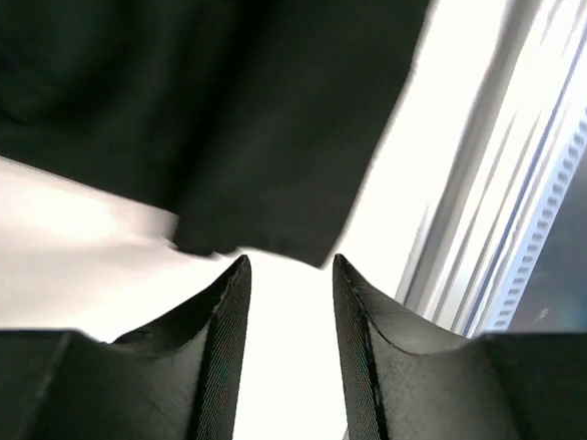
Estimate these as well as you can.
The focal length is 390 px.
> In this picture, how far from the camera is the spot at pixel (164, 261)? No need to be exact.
Around 7 inches
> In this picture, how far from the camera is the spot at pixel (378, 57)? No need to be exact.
Around 7 inches
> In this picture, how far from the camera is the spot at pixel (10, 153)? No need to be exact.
Around 6 inches
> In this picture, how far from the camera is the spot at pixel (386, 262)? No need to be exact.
Around 11 inches
